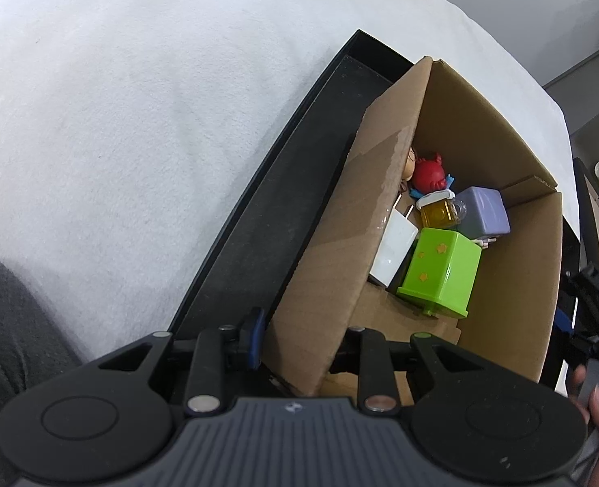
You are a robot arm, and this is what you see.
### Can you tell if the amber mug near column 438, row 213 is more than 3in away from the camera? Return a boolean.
True

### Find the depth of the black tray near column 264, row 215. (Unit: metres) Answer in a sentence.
The black tray near column 264, row 215 sits 0.196m from the camera.

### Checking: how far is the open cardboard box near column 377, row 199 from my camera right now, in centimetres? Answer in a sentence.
Seen from the camera, the open cardboard box near column 377, row 199 lies at a depth of 12.2cm.

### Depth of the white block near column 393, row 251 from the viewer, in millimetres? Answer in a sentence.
The estimated depth of the white block near column 393, row 251 from the camera is 200mm.

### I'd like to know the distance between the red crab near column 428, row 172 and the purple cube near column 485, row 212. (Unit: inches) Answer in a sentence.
The distance from the red crab near column 428, row 172 to the purple cube near column 485, row 212 is 2.1in.

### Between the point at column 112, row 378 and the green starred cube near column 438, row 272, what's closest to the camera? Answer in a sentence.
Comparing the point at column 112, row 378 with the green starred cube near column 438, row 272, the nearer to the camera is the point at column 112, row 378.

